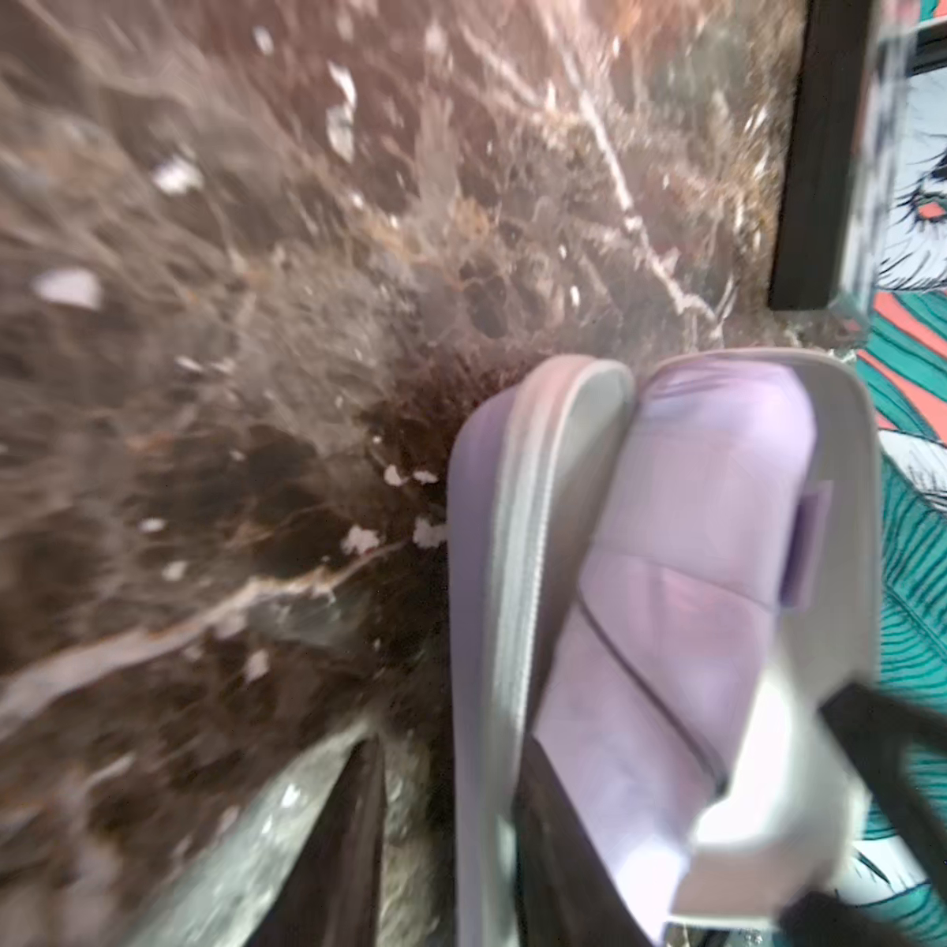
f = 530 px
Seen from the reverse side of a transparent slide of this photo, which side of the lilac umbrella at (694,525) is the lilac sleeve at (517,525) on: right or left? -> right
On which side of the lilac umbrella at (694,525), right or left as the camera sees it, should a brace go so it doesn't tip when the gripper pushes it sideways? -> right
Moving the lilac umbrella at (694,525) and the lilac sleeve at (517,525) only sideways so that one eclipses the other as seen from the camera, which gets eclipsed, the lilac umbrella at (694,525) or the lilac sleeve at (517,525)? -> the lilac umbrella
